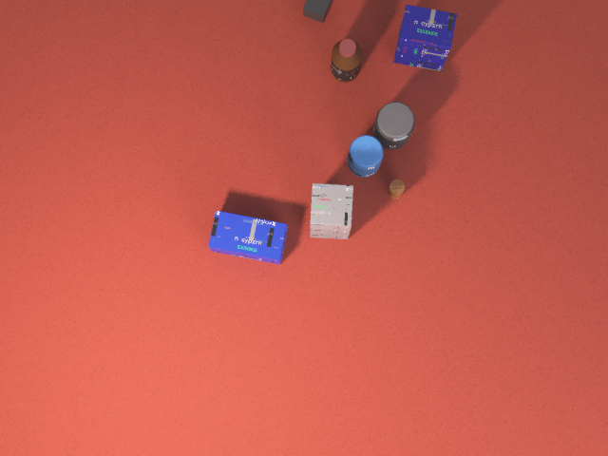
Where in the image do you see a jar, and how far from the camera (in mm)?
[365, 156], 2259 mm

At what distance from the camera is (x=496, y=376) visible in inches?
90.91

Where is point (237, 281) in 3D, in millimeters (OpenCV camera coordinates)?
(-126, 101, 2333)

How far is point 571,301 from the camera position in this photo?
2.327m

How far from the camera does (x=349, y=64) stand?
89.32 inches

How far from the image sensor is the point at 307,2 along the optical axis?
2.359m

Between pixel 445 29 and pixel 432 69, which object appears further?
pixel 432 69

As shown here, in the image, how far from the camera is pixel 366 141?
226.2 centimetres

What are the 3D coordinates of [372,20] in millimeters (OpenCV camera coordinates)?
(133, -400, 2398)

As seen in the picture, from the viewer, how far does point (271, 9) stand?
7.877 ft

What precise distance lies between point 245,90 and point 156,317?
46.4 cm

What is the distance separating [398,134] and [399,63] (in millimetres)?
192

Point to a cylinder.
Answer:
[395, 189]

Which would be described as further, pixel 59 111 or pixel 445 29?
pixel 59 111

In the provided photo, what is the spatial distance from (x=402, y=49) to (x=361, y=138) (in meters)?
0.183

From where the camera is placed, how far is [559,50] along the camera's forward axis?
2389 mm

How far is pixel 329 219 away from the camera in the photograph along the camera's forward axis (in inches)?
84.62

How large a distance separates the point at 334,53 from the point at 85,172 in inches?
20.60
